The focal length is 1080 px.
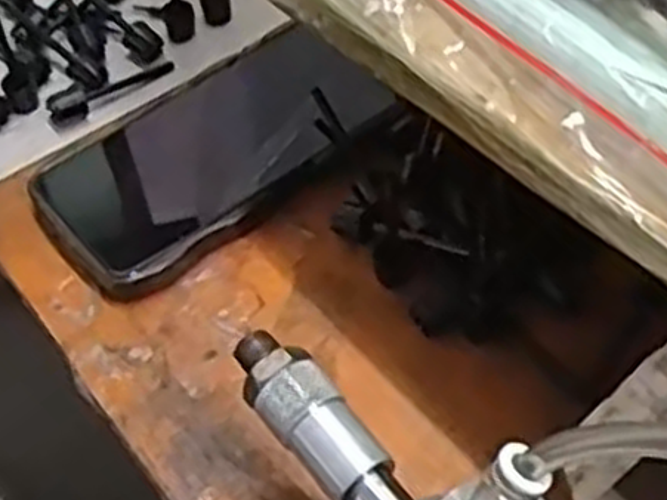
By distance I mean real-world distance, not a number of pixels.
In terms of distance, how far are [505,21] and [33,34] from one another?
29.0 centimetres

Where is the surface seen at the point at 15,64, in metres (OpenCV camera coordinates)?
(-0.148, -0.086, 0.499)

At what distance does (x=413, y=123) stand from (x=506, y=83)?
6.30 inches

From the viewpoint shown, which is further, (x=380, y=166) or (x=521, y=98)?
(x=380, y=166)

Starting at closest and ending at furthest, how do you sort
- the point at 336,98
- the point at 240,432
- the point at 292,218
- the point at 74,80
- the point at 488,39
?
the point at 488,39 < the point at 240,432 < the point at 292,218 < the point at 74,80 < the point at 336,98

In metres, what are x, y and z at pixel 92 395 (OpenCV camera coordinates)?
(-0.092, 0.055, 0.409)

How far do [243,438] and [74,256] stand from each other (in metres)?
0.111

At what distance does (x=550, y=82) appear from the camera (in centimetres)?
29.4

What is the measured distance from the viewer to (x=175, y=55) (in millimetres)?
524

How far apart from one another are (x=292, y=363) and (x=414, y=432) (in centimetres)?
8.6

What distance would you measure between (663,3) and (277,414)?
165 millimetres

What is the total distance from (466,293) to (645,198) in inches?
5.87

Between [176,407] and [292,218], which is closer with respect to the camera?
[176,407]

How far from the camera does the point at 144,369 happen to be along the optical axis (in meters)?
0.414

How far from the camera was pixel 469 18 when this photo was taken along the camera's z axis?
1.021 feet

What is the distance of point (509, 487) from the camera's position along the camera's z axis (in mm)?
268

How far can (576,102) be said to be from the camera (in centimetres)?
28.8

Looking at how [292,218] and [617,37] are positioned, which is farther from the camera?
[292,218]

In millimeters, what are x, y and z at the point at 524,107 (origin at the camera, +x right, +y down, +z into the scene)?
(52, -39, 295)

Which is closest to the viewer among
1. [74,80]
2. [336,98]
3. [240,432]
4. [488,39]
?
[488,39]

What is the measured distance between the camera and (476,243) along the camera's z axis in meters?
0.420

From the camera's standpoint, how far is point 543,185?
29.0cm

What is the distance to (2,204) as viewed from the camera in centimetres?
46.8
